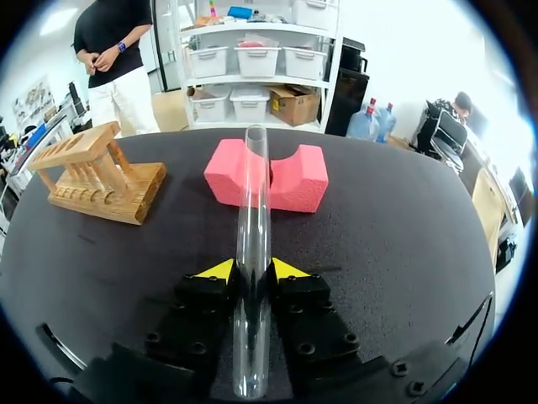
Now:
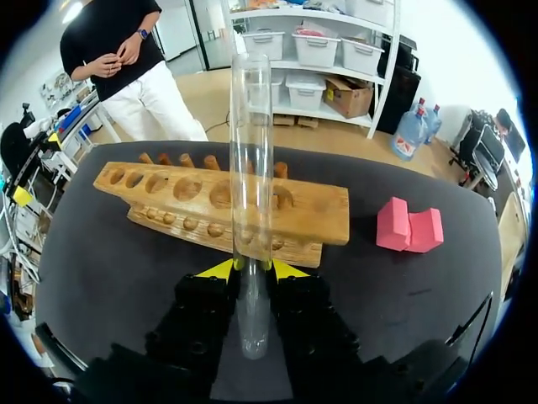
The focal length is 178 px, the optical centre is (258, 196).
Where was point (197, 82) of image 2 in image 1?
[156, 102]
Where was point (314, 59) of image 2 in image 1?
[256, 70]
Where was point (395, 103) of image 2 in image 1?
[343, 106]
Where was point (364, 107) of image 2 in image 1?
[311, 113]
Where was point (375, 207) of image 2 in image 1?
hidden
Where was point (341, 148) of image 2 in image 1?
hidden
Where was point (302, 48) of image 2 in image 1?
[243, 60]
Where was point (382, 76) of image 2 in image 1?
[327, 79]
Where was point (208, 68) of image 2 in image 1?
[165, 89]
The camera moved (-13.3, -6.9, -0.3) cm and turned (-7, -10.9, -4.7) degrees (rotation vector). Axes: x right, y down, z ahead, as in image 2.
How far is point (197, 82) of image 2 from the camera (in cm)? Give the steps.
In image 1: (156, 102)
Lens distortion: too large to triangulate
Depth by eye ≈ 240.1 cm
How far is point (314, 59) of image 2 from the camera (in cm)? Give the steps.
In image 1: (256, 70)
Lens distortion: too large to triangulate
Depth by eye ≈ 86.0 cm
